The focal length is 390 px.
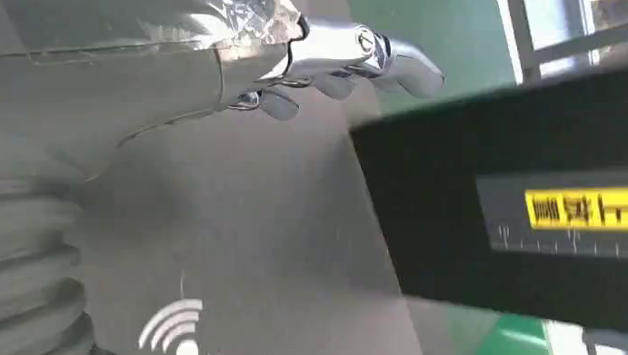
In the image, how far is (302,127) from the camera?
286 millimetres

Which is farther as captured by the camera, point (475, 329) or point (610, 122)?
point (475, 329)

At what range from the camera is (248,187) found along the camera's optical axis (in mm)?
255

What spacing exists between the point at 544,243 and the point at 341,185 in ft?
0.485

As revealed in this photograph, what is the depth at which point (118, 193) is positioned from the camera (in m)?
0.207

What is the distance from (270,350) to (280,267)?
54 mm

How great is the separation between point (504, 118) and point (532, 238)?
0.078 m

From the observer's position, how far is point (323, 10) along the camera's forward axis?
30.7 centimetres

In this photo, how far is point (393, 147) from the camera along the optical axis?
0.286 meters

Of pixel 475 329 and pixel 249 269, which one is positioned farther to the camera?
pixel 475 329

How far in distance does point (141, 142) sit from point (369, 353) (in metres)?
0.233

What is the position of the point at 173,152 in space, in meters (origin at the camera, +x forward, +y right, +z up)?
(0.226, -0.079, 0.014)

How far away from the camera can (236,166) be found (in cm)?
25.0

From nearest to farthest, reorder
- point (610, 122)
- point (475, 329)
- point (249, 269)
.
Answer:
point (610, 122) < point (249, 269) < point (475, 329)

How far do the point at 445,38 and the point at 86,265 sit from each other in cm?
40.5

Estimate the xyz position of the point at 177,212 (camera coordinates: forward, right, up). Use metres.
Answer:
(0.225, -0.076, -0.020)

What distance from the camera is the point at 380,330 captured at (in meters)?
0.321

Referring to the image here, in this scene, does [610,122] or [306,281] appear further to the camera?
[306,281]

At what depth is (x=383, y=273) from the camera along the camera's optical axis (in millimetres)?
327

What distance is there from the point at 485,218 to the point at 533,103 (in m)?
0.082

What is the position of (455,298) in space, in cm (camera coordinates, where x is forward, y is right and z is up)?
(29.4, 11.1, -9.5)

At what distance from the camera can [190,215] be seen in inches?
9.01

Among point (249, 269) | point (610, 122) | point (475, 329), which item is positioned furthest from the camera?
point (475, 329)
